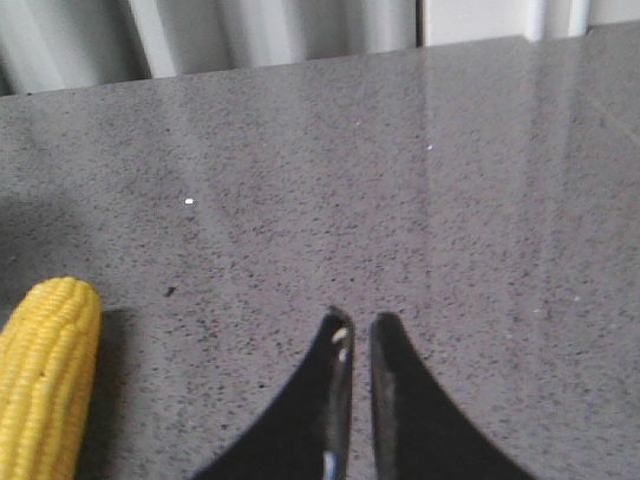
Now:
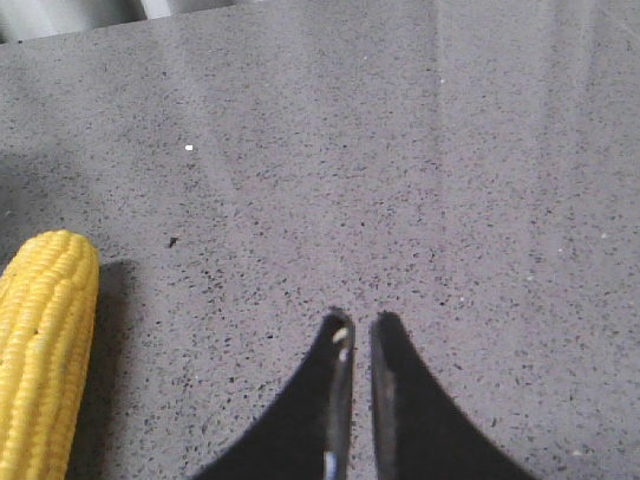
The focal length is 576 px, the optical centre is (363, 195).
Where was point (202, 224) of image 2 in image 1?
[199, 274]
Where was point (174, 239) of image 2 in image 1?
[172, 288]
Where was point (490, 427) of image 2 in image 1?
hidden
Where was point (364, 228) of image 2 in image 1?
[353, 284]
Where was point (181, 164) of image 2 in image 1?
[181, 217]
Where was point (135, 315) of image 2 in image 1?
[132, 361]
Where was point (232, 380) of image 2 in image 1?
[224, 427]
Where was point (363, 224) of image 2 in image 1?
[352, 279]
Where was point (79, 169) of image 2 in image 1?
[83, 218]
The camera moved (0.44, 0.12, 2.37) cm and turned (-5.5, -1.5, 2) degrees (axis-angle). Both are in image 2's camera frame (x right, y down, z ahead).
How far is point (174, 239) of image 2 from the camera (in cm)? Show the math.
Same point in image 1: (172, 288)
Lens distortion: small
Without the rotation = (172, 288) rotated by (5.5, 1.5, -2) degrees = (193, 238)
Disparity in x = 193 − 174 = 19 px
Pixels from centre = 193 − 363 = -170 px
Depth = (focal length × move right − pixels from centre × move ahead) / disparity = (576 × 0.44 − (-170) × 2.37) / 19 = (253.44 − (-402.9)) / 19 = 656.34 / 19 = 34.5 cm
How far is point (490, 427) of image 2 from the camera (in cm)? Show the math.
Same point in image 1: hidden, so can't triangulate
Depth ≈ 23.3 cm
